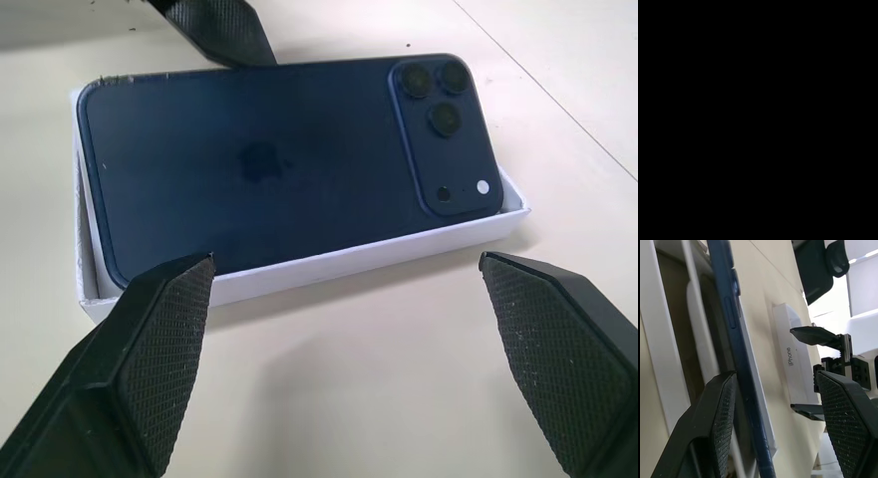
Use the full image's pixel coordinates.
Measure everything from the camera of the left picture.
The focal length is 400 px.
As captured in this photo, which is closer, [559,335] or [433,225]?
[559,335]

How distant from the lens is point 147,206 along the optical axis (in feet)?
0.415

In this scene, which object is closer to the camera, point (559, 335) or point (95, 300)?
point (559, 335)

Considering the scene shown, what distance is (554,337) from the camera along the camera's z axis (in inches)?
2.84

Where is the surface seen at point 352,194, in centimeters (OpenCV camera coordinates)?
(1.4, -1.6, 14.5)

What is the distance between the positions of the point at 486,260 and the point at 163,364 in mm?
80

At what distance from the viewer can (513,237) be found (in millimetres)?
202

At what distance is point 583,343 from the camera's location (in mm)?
64

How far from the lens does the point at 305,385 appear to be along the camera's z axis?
0.472ft

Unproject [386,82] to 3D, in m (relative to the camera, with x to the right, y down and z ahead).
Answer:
(0.031, -0.068, 0.171)

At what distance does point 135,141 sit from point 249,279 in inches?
2.33

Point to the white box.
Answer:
(329, 261)

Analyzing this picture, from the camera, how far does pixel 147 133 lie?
0.431 ft

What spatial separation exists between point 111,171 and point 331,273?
0.084 meters

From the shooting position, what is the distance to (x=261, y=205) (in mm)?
135

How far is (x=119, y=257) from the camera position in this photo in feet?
0.398

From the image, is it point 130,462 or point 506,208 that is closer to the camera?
point 130,462

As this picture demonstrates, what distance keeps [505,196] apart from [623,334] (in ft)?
0.451
